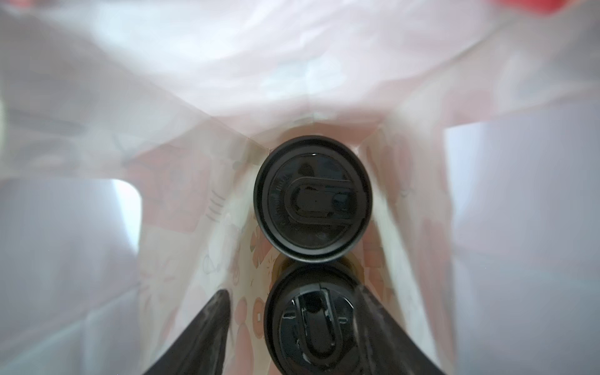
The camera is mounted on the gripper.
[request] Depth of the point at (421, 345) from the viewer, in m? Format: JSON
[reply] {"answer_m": 0.107}
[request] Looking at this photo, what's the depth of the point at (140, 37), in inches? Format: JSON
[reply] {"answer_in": 2.2}
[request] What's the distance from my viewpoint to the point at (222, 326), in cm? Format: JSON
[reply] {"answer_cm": 8.4}
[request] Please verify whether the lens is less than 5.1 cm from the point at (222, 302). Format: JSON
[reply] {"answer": false}
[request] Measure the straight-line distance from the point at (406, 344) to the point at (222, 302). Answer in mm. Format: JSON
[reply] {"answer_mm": 66}
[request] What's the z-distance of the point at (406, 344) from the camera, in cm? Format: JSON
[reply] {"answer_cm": 6.2}
